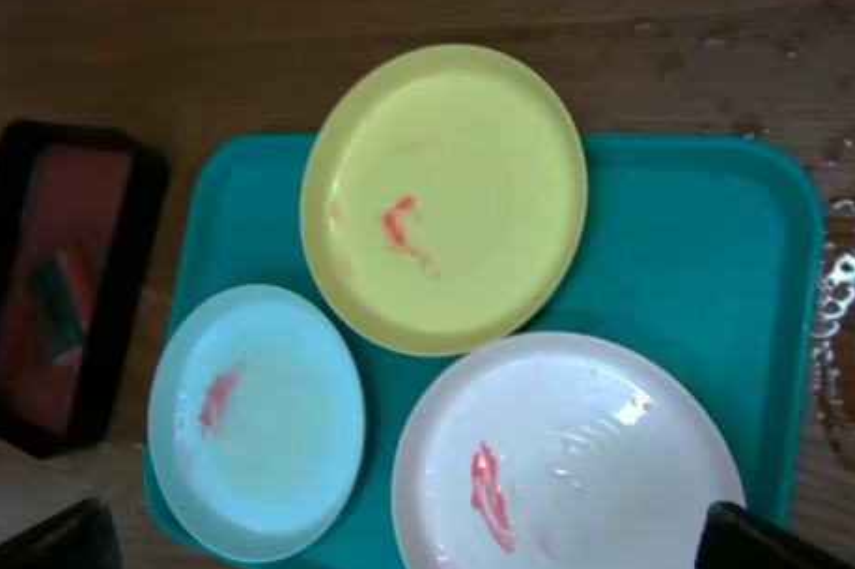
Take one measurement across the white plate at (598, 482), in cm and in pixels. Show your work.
Actual size ≈ 18.4 cm
Edges: (392, 490), (742, 490)
Size in the image = 742 - 392 = 350 px
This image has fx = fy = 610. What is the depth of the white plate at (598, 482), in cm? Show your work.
Distance = focal length × actual size / size in the image = 610 × 18.4 / 350 = 32.1 cm
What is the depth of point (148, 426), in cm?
45.3
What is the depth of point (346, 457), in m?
0.391
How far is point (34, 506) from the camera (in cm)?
52.9
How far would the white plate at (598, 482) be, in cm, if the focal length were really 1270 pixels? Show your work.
Distance = focal length × actual size / size in the image = 1270 × 18.4 / 350 = 66.8 cm
